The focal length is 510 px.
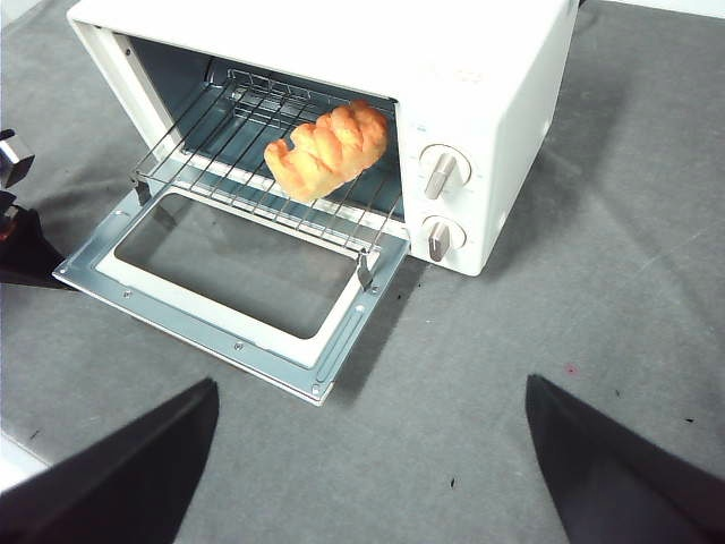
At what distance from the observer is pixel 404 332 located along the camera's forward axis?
1.482 feet

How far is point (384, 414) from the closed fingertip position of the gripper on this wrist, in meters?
0.304

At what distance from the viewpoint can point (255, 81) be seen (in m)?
0.581

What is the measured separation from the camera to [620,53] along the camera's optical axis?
61.9 centimetres

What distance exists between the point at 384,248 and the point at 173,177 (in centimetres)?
25.3

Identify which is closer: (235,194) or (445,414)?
(445,414)

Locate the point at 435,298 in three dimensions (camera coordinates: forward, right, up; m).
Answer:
(0.467, 0.058, -0.026)

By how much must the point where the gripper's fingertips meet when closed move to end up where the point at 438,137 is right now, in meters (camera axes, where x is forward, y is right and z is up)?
(0.205, 0.042, 0.115)

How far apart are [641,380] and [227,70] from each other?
0.505 metres

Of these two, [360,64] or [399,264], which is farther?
[399,264]

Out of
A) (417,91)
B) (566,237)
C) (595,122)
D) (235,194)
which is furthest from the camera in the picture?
(595,122)

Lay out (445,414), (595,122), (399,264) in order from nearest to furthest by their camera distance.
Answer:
(445,414)
(399,264)
(595,122)

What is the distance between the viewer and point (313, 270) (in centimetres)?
50.1

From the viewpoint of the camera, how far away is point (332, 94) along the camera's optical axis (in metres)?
0.539

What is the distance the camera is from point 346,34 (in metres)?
0.351

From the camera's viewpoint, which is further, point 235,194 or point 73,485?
point 235,194

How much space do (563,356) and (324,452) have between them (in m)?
0.210

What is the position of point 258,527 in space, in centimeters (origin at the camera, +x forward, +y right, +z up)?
(37.7, -8.3, -18.9)

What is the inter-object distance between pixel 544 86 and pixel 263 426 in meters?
0.348

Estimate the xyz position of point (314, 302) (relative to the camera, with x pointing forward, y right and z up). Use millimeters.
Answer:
(481, -54, -30)

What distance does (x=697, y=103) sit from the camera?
1.839 feet

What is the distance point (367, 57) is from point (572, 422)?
0.295m

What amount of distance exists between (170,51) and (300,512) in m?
0.423

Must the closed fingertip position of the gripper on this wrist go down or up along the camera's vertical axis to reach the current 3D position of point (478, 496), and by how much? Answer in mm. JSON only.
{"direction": "down", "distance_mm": 136}

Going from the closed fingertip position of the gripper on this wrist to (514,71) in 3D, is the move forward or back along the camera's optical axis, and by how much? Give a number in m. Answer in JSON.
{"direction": "forward", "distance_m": 0.191}

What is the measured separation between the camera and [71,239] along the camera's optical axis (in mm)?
552

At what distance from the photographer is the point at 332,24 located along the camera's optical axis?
0.360 metres
